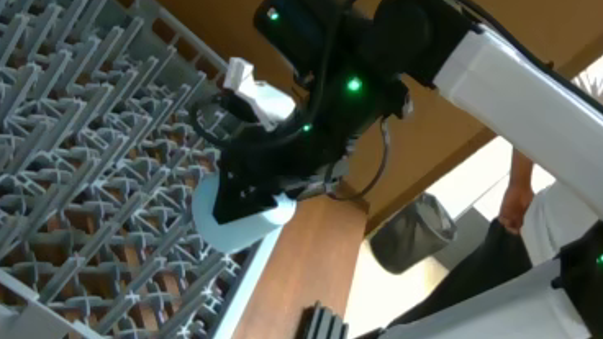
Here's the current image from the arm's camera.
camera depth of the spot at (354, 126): 43 cm
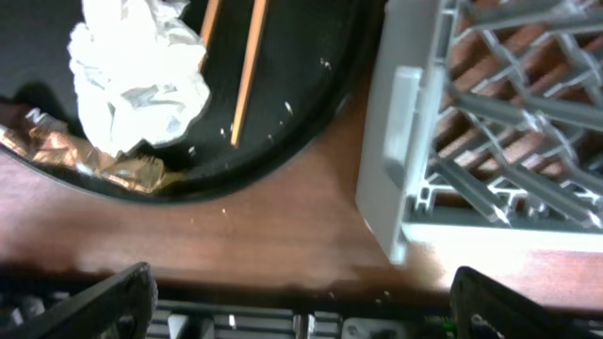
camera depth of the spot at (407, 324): 29 cm
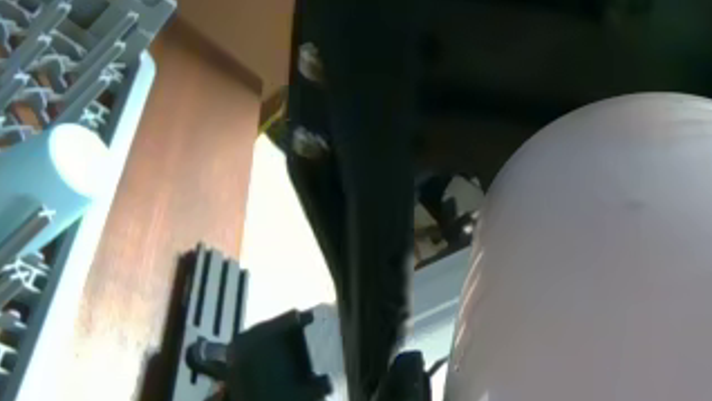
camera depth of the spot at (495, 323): 7 cm
